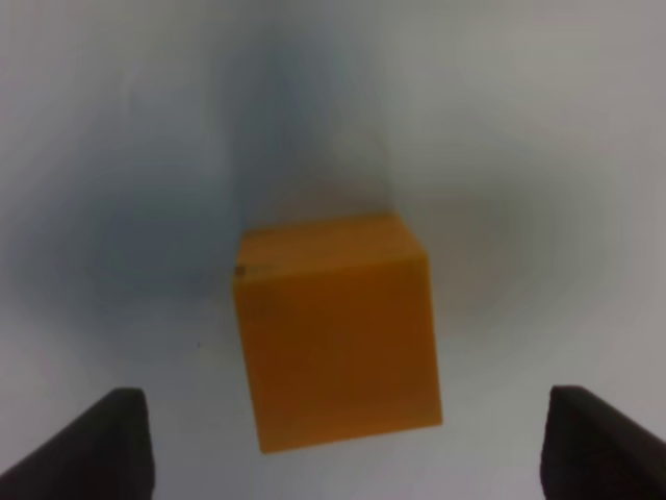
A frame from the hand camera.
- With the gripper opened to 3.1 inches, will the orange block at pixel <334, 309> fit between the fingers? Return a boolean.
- true
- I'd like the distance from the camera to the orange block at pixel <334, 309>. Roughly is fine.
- 13 centimeters
